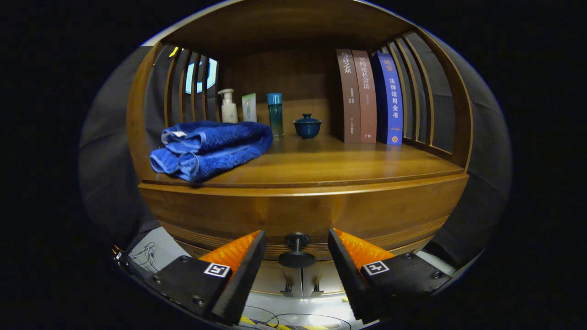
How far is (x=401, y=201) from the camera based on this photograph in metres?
0.123

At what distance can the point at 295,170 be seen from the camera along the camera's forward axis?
17.0 centimetres

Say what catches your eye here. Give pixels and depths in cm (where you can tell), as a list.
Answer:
- lidded blue cup [307, 126]: 33.7 cm
- pump bottle [228, 106]: 34.6 cm
- folded blue towel [213, 147]: 16.8 cm
- small box [249, 107]: 34.7 cm
- round dark knob [296, 251]
- teal bottle [275, 114]: 36.1 cm

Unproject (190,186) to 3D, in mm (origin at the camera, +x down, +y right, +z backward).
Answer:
(21, -125, -143)

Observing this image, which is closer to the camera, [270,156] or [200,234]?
[200,234]

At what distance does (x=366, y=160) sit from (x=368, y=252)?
143 millimetres

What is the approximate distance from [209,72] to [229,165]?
0.435 metres

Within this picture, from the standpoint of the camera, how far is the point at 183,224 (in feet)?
0.472

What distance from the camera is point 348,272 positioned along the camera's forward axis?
0.221ft

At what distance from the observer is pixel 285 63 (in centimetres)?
36.0

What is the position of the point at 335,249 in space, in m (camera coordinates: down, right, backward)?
(0.074, 0.031, -0.104)

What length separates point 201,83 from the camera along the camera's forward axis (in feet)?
0.946

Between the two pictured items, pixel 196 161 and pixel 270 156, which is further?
pixel 270 156

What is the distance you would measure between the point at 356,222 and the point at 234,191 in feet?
0.408

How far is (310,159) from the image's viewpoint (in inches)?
8.08

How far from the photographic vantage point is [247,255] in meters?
0.086

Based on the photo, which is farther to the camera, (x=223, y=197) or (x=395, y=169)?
(x=395, y=169)
